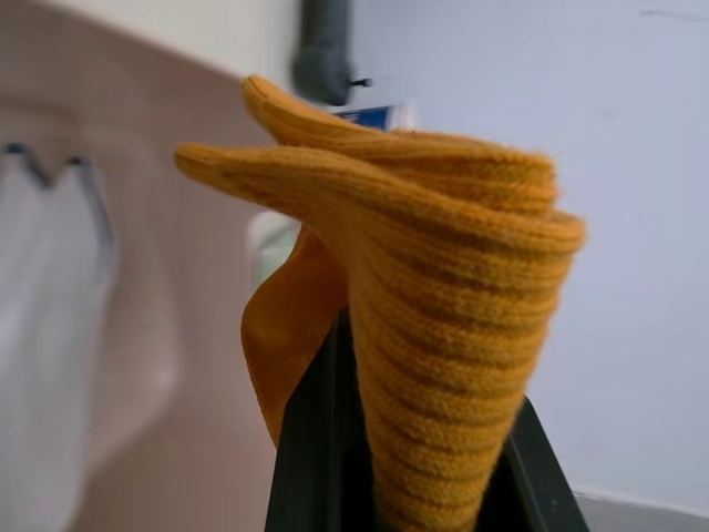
What's the straight distance from point (x=334, y=411) over to point (x=381, y=210)?
Options: 0.7 inches | 1.1 inches
1.1 inches
Which one is closer up, point (x=442, y=502) or point (x=172, y=377)?
Options: point (x=172, y=377) | point (x=442, y=502)
point (x=442, y=502)
depth of point (x=334, y=411)
Options: 0.6 inches | 2.4 inches | 4.8 inches | 1.2 inches
2.4 inches
does point (x=381, y=210) sit further than 4 inches away from the lens
Options: Yes | No
No
Is the distance from the camera to point (x=326, y=55) greater than the distance to point (x=461, y=231)?
Options: Yes | No
Yes
